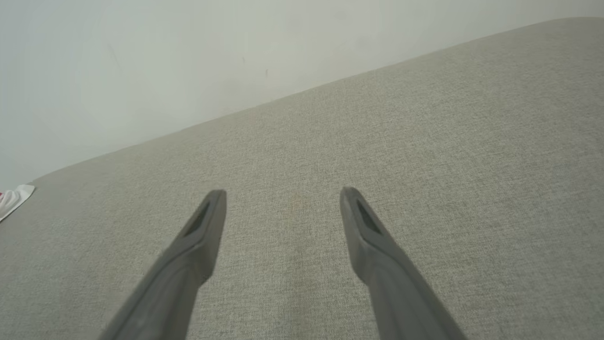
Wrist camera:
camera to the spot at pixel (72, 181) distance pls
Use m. 0.422 m.
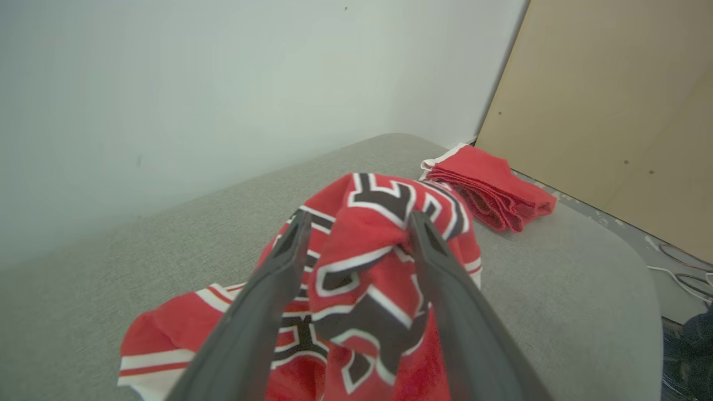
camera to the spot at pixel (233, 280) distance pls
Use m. 0.234 m.
